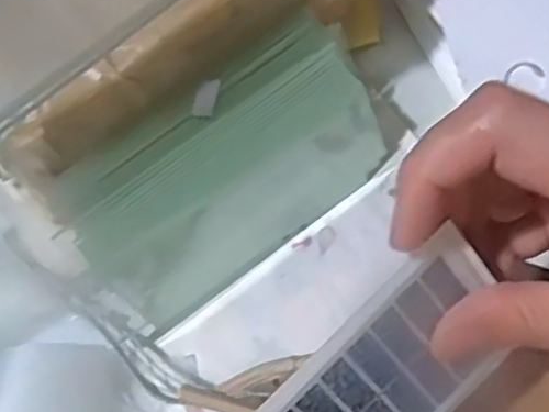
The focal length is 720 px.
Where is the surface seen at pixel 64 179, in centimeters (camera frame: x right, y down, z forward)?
(-8.6, -1.0, 31.9)

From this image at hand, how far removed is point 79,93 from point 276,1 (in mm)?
88

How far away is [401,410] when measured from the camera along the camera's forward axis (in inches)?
8.55

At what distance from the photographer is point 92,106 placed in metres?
0.297

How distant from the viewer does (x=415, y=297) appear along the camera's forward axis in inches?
8.34

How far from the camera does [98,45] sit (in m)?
0.299

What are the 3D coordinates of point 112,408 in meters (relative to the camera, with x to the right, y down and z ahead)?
(-0.069, 0.088, 0.314)

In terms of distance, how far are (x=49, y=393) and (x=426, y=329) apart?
171 mm

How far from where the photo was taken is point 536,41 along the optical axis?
31.9 centimetres

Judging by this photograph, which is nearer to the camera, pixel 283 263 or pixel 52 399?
pixel 52 399

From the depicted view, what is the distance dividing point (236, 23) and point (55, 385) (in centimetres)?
16.7

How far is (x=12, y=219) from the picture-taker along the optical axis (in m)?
0.355

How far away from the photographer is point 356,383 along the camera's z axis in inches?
8.27

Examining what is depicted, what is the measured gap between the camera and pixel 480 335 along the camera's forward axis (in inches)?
8.12

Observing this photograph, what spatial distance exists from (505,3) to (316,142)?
114 millimetres

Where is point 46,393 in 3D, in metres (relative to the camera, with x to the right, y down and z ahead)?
(-0.093, 0.078, 0.305)

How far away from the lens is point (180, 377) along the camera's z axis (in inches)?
12.54

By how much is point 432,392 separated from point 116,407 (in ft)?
0.505

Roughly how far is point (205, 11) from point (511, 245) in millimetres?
152
